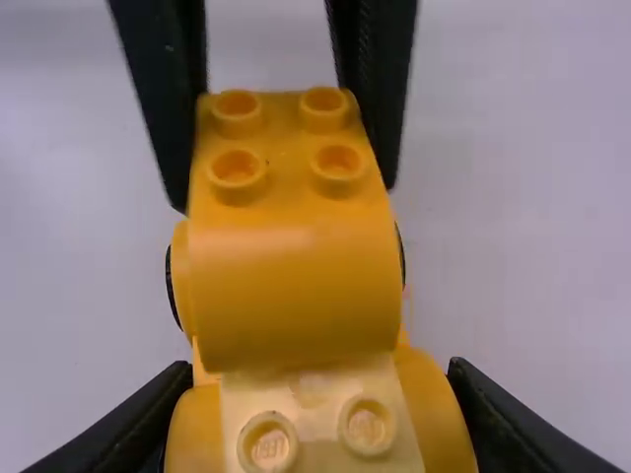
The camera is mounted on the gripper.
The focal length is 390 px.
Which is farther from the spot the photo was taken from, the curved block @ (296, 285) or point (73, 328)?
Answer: Point (73, 328) is further away.
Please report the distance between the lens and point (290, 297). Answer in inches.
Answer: Depth: 2.5 inches.
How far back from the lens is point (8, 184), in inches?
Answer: Somewhere near 6.4 inches.
